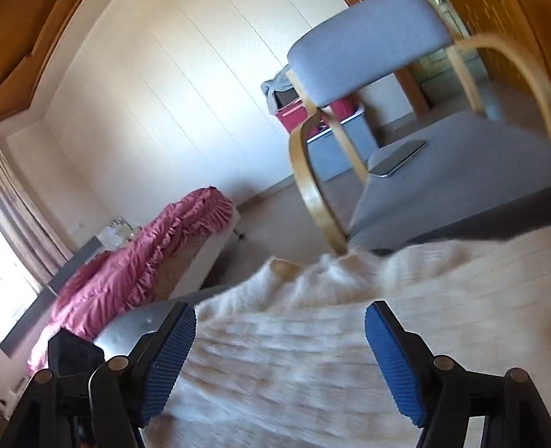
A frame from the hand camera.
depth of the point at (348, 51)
66.9 cm
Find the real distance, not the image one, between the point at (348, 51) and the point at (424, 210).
51.6 cm
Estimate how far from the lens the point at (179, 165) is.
288.7 cm
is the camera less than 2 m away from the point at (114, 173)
No
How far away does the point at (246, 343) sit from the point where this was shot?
27.5 cm
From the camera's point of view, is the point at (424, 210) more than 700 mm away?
No
